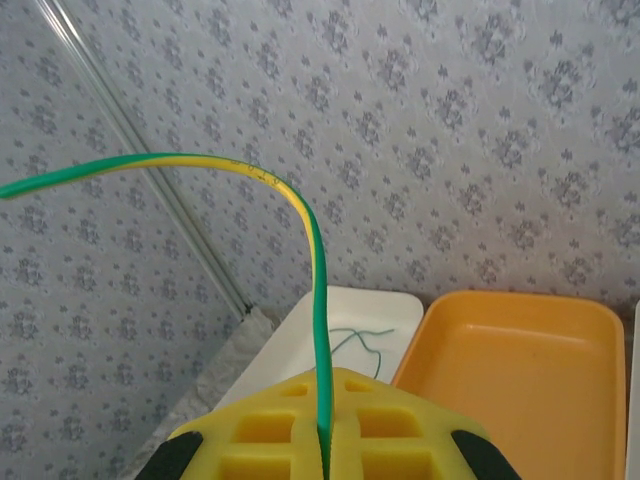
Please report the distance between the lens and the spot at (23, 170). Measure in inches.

25.0 inches.

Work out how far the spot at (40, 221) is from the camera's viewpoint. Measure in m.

0.652 metres.

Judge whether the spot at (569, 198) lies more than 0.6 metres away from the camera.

No.

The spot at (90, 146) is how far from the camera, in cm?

72.1 centimetres.

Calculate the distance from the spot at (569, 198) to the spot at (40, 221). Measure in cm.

80.0 centimetres.

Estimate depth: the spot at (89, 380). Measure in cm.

70.1 centimetres.

